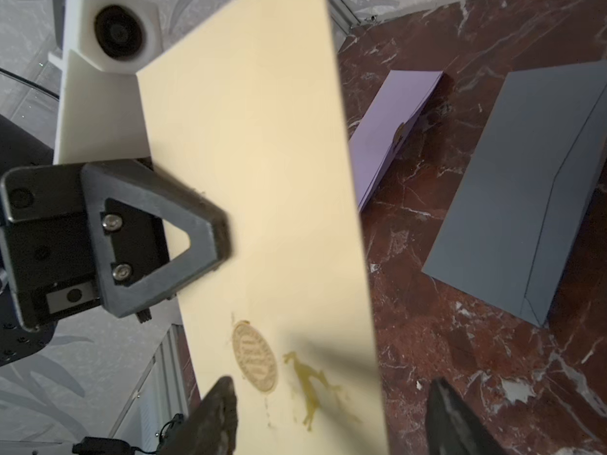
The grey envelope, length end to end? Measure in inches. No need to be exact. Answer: 9 inches
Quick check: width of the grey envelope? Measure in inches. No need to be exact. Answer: 4 inches
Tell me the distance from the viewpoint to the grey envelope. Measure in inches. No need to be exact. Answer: 11 inches
